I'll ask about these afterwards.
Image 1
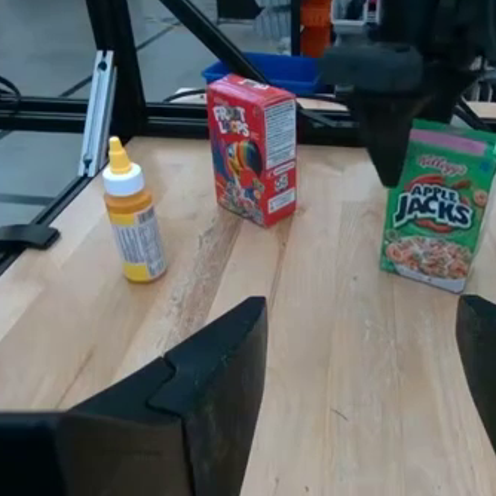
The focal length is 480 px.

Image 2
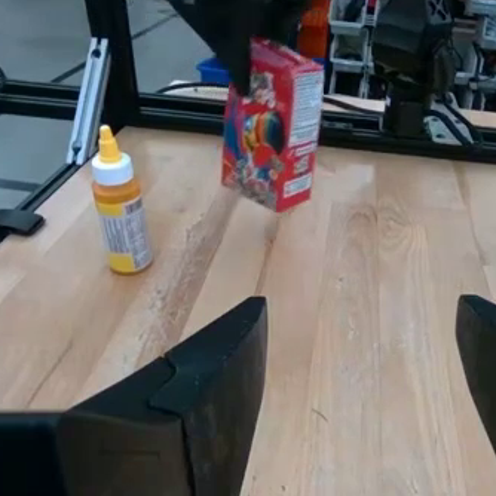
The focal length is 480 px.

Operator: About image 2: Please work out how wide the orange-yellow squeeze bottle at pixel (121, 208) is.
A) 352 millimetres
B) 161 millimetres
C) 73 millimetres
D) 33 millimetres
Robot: D
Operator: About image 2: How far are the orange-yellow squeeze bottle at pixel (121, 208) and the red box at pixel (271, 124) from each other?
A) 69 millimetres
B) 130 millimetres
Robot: B
